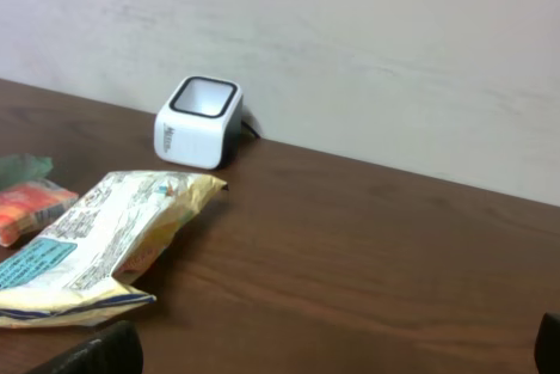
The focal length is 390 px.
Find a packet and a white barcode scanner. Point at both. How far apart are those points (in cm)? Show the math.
Packet: pixel (53, 287), depth ≈ 24.4 cm
White barcode scanner: pixel (198, 120), depth ≈ 48.4 cm
Gap in the image plane ≈ 16.4 cm
Depth gap = 48.4 - 24.4 = 24.0 cm
Straight-line distance = √(gap in the image plane² + depth gap²) = √(16.4² + 24.0²) = 29.1 cm
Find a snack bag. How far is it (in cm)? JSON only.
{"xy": [5, 214], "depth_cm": 31.5}
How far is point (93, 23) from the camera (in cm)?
57.9
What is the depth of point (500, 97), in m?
0.55
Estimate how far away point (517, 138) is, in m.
0.57
